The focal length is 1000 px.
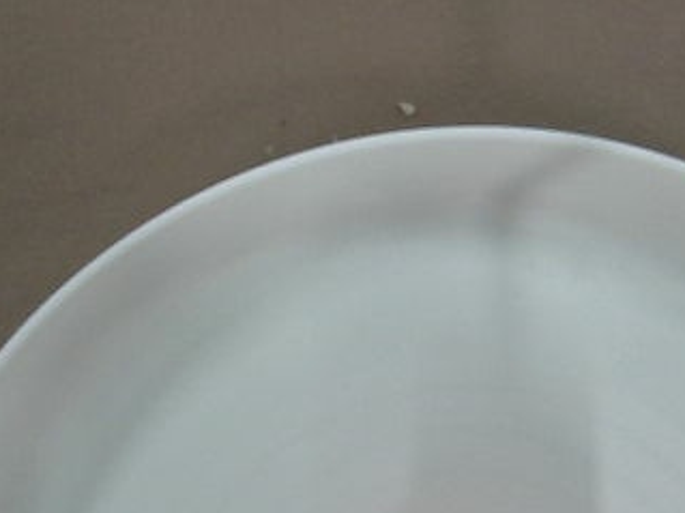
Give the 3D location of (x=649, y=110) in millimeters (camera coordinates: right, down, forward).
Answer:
(52, -25, 167)

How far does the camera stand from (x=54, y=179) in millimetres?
171

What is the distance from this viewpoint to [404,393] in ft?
0.53

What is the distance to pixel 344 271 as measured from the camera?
0.526ft

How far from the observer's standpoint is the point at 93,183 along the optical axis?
17.1cm

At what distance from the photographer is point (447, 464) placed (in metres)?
0.16

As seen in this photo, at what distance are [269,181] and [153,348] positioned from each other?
33 mm

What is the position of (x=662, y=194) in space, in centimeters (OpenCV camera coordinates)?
(4.9, -1.0, 15.2)

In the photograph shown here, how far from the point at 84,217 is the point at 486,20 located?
76 millimetres

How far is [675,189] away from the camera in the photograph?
0.496 ft

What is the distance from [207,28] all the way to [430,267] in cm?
5.6

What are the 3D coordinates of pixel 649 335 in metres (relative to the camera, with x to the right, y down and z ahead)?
(0.050, 0.013, 0.160)

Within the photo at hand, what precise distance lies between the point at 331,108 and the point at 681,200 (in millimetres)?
59

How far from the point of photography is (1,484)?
0.16 m

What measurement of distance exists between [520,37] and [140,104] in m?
0.07

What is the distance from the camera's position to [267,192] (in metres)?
0.15

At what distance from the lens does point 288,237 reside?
15.7 cm
